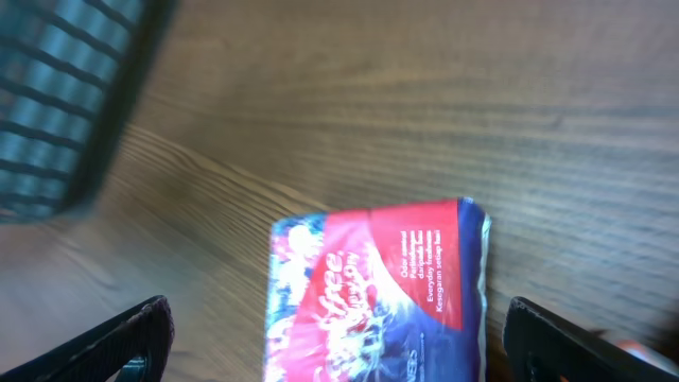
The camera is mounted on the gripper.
(1) Tell me the distance from the viewpoint to the surface at (x=309, y=28). In millimeters, please. Tell me briefly.
Solution: 317 mm.
(2) Which lies at a shorter distance from the camera: the basket at (x=64, y=96) or the surface at (x=455, y=354)? Answer in a sentence.
Solution: The nearer one is the surface at (x=455, y=354).
(3) how far away is the packet at (x=378, y=287) from the camera in this shot
In millimeters, please. Answer in a sentence.
Solution: That's 175 mm.
(4) depth of the surface at (x=46, y=196)
In millimeters, please. Answer in a sentence.
Solution: The surface at (x=46, y=196) sits about 362 mm away.
